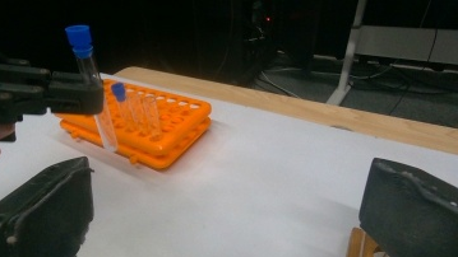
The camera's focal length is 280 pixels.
- Which is nearer to us in this shot, the blue cap seen at (78, 33) or the orange rack?
- the blue cap
- How long is the blue cap seen at (78, 33)? [centimetres]
- approximately 2.3 centimetres
- Measure the width of the blue cap seen at (78, 33) from the image. [centimetres]
- approximately 1.5 centimetres
- Estimate the true distance between the orange rack seen at (147, 149) and the blue cap seen at (78, 33). [centimetres]
- approximately 17.7 centimetres
